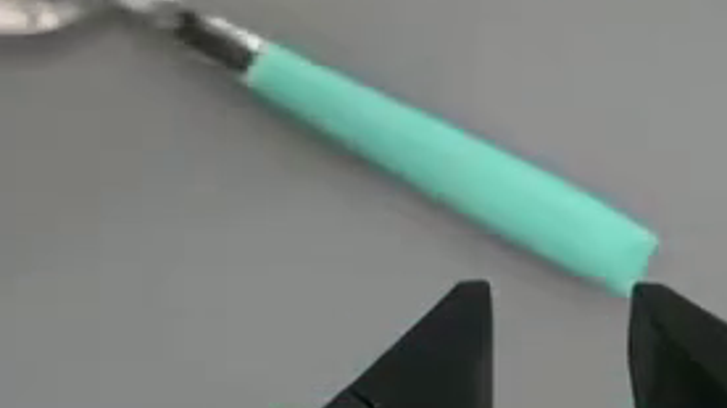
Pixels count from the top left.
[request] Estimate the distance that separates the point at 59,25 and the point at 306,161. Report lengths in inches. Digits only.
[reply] 2.1
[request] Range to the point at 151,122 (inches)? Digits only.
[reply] 6.9
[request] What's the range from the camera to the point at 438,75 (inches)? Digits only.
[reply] 7.5
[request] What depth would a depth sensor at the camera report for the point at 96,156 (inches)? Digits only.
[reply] 6.9
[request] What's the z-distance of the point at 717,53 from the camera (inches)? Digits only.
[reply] 8.2
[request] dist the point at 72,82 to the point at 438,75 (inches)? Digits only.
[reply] 2.9
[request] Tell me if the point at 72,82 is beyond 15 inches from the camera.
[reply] No
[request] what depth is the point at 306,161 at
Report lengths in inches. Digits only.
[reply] 7.4
